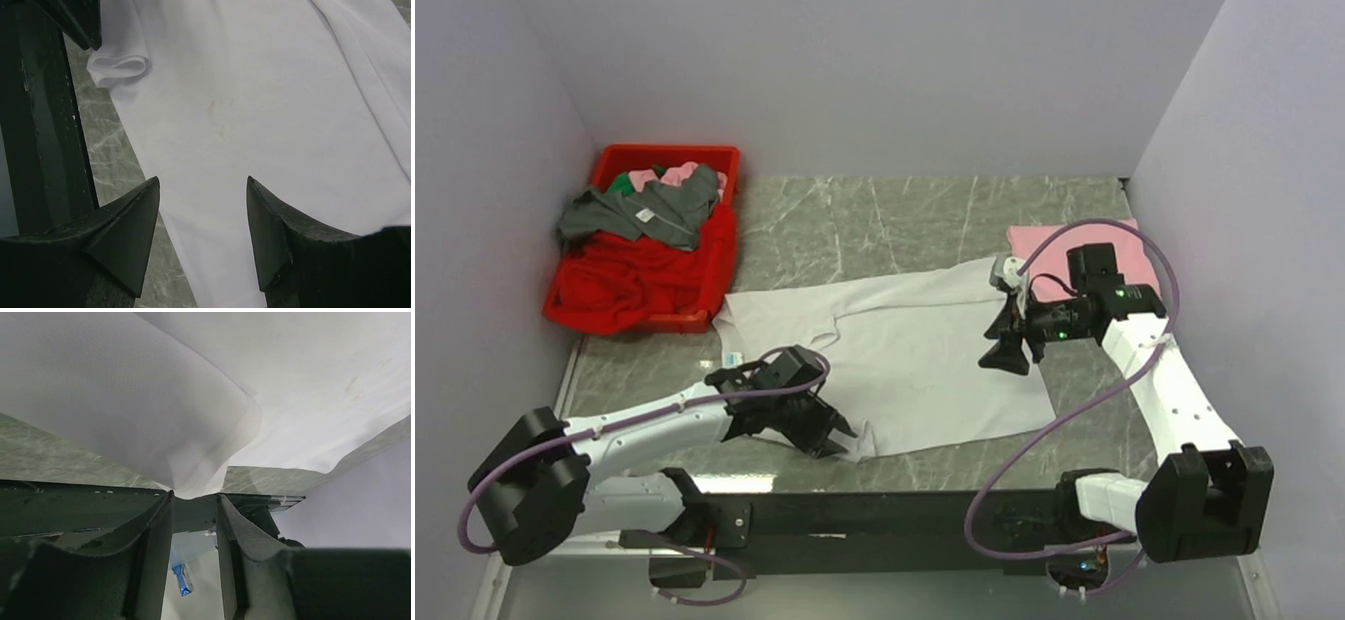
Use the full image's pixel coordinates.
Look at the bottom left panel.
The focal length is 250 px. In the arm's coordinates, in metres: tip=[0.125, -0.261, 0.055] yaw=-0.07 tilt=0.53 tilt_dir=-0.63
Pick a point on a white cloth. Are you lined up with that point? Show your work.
White cloth: at (192, 408)
Spot straight below the gripper: (169, 444)
Gap right in the picture: about 0.018 m
Gap up in the picture: about 0.024 m
Picture right, in the arm's axes = (cos(yaw), sin(yaw)) = (cos(-0.07), sin(-0.07)) = (0.998, -0.070)
Picture up, in the arm's axes = (-sin(yaw), cos(yaw)) = (0.070, 0.998)
Move = gap right * picture right + gap up * picture up = 0.018 * (0.998, -0.070) + 0.024 * (0.070, 0.998) = (0.020, 0.023) m
Goal = tip + move = (0.125, -0.261) + (0.020, 0.023) = (0.145, -0.238) m
Length of the move = sqrt(0.020^2 + 0.023^2) = 0.030 m
Lined up (within 0.02 m)? 0.030 >= 0.02, so no
